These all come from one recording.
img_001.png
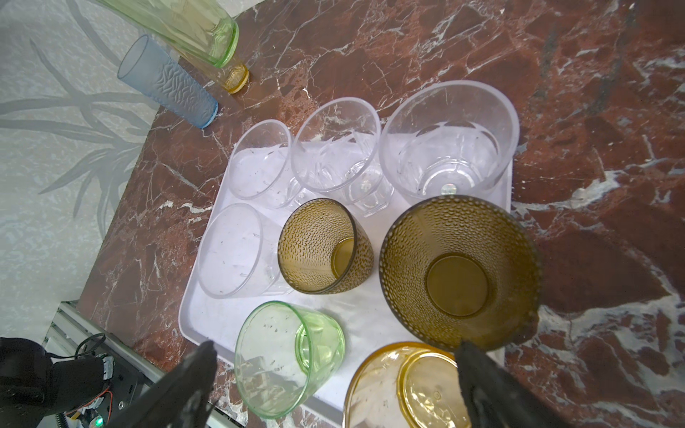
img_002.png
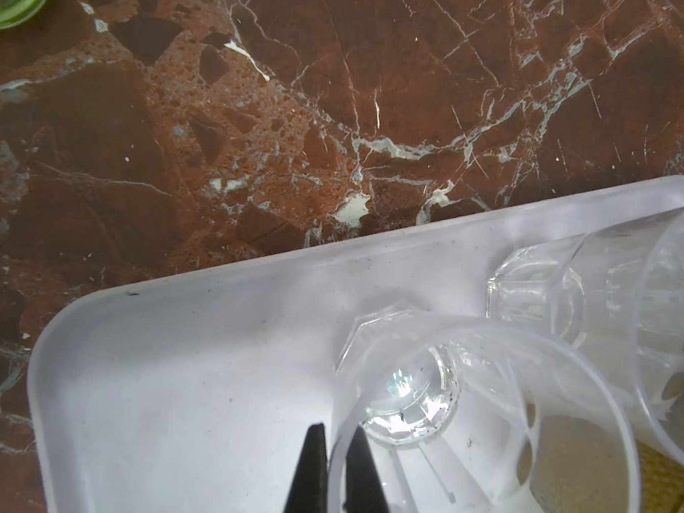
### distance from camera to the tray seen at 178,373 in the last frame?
Maybe 162 mm.

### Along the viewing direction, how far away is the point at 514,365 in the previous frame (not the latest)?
About 178 mm from the camera.

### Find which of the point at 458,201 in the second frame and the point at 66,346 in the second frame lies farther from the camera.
The point at 458,201 in the second frame, by depth.

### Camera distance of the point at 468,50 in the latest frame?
Its depth is about 198 mm.

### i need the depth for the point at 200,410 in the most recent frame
It's roughly 163 mm from the lens.

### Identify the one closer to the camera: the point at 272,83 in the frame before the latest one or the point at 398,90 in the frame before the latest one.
The point at 398,90 in the frame before the latest one is nearer the lens.

